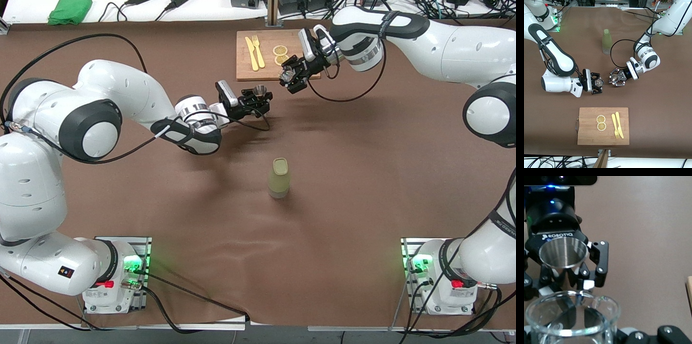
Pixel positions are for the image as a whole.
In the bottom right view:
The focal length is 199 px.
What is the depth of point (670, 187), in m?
0.60
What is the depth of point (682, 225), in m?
0.46
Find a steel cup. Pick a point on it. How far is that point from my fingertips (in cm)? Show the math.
Where the fingertips would meet: at (582, 316), depth ≈ 16.4 cm
Steel cup: at (564, 253), depth ≈ 21.1 cm
Forward = object depth - fingertip depth = 21.1 - 16.4 = 4.7 cm
Right of the fingertips ≈ -2.2 cm
Down from the fingertips ≈ -5.1 cm
Straight-line distance = √(forward² + right² + down²) = √(4.7² + (-2.2)² + (-5.1)²) = 7.3 cm
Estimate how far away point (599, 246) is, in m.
0.24
